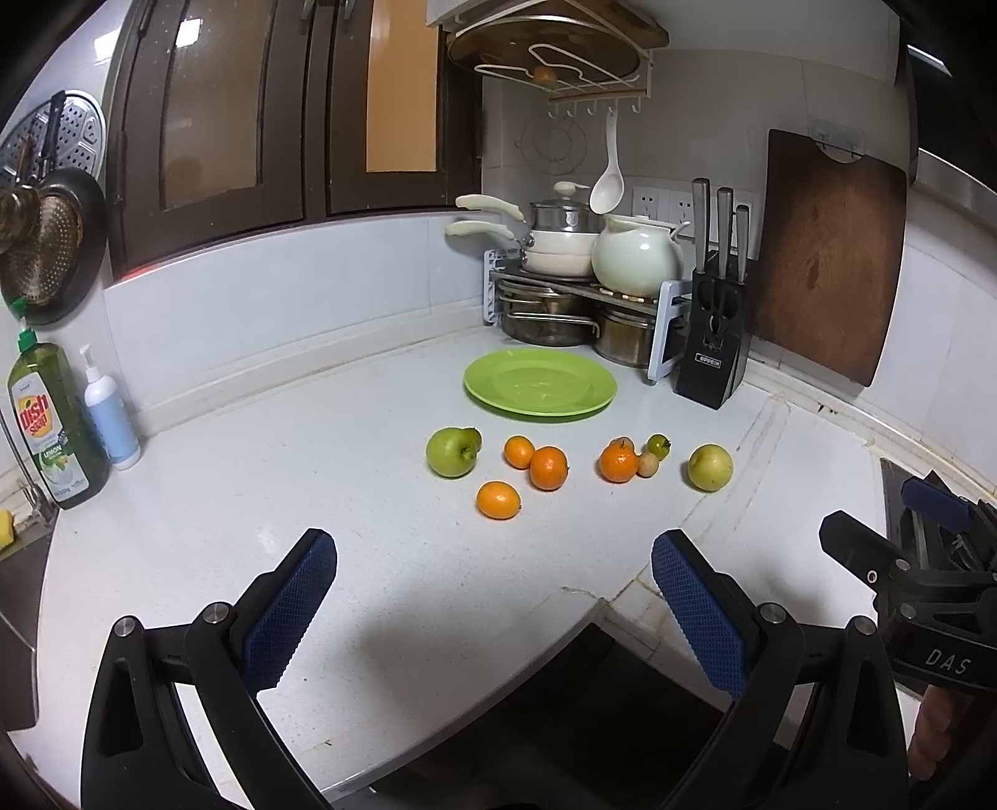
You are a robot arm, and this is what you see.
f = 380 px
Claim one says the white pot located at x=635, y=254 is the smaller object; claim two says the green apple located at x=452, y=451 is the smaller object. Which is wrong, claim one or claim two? Claim one
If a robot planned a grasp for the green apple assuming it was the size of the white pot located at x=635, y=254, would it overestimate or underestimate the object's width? Overestimate
